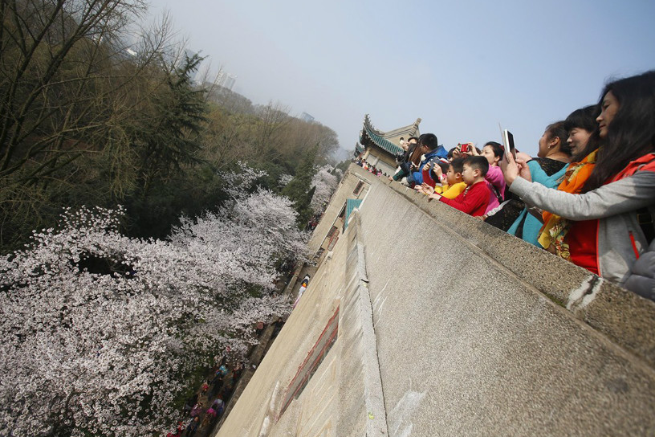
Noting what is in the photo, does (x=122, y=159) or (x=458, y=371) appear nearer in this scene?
(x=458, y=371)

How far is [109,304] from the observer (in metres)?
9.35

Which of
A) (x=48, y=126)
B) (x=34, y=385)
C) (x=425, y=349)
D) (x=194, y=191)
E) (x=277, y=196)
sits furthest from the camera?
(x=277, y=196)

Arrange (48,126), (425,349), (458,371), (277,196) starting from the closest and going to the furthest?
(458,371) → (425,349) → (48,126) → (277,196)

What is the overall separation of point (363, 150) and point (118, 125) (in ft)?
76.5

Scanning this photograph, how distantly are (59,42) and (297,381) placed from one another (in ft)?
35.3

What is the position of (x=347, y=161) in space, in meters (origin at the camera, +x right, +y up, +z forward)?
(4.44, 13.15, 76.53)

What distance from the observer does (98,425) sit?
814 centimetres

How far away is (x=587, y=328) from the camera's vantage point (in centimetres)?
93

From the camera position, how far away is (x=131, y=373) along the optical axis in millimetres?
8588

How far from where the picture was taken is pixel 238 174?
24.4 meters

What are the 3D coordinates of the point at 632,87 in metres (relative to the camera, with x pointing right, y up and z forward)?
(1.66, 0.71, 1.85)

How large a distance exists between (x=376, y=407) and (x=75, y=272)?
11663mm

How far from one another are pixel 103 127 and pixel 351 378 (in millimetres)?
10935

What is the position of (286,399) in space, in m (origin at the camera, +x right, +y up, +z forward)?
(-0.51, -2.22, 3.92)

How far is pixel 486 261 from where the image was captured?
156 centimetres

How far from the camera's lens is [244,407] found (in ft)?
20.1

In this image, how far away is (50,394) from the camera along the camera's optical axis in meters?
7.50

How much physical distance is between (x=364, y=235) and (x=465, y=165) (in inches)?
105

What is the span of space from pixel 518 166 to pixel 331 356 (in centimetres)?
216

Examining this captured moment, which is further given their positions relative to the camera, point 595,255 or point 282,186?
point 282,186

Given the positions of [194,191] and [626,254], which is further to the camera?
[194,191]

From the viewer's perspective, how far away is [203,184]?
1829 centimetres
